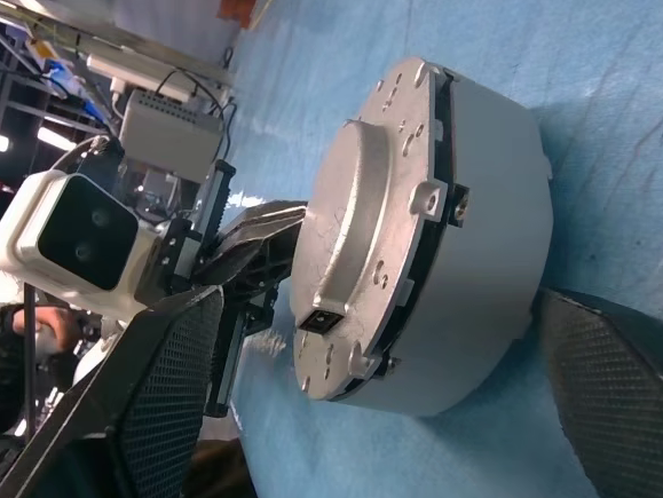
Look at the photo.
Given 200 mm, is the housing at 479,224 nearer the camera than that? (yes/no)
yes
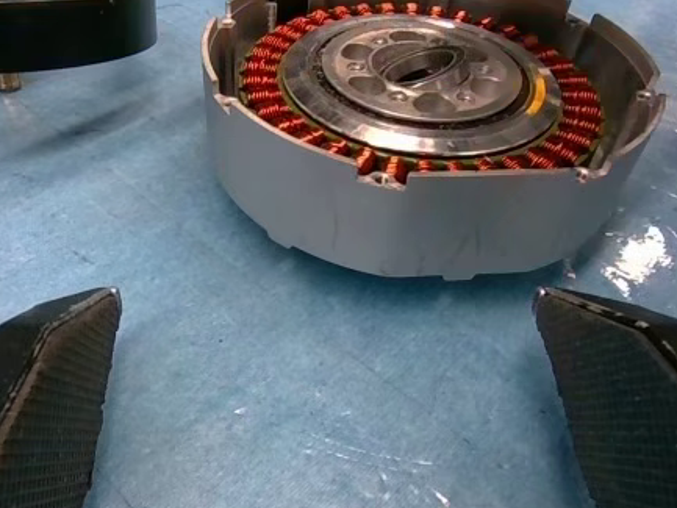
Given 200 mm, is point 471,144 nearer the camera than that? (yes/no)
yes
